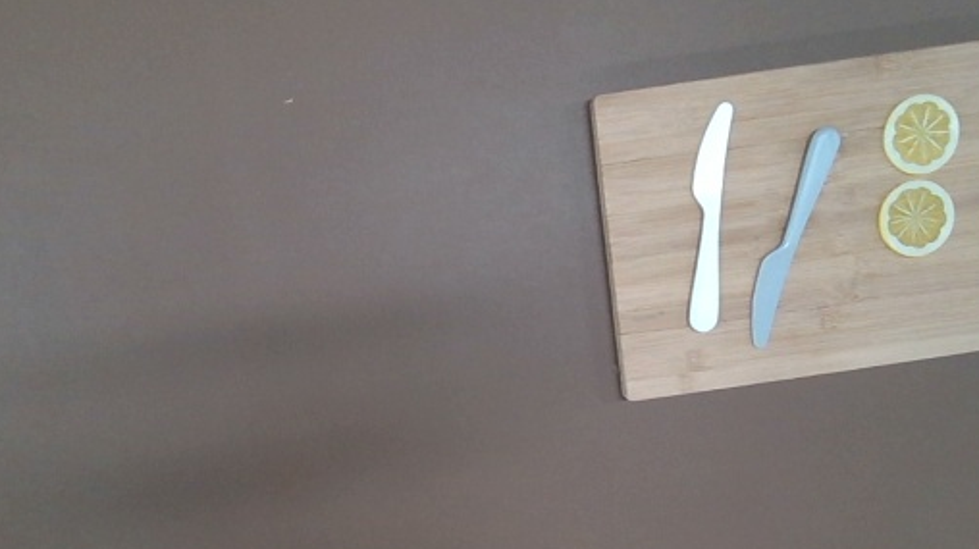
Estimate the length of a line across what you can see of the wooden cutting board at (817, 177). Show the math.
Physical span ≈ 23.7 cm
Endpoints: (802, 66), (845, 369)
Span in pixels = √((845 − 802)² + (369 − 66)²) = 306 px
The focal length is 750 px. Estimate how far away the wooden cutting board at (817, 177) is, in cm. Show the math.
Depth = focal length × physical span / span in pixels = 750 × 23.7 / 306 = 58.1 cm
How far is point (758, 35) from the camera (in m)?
0.564
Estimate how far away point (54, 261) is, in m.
0.587
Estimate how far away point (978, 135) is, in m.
0.568
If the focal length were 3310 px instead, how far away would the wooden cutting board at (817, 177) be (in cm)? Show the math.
Depth = focal length × physical span / span in pixels = 3310 × 23.7 / 306 = 256.4 cm
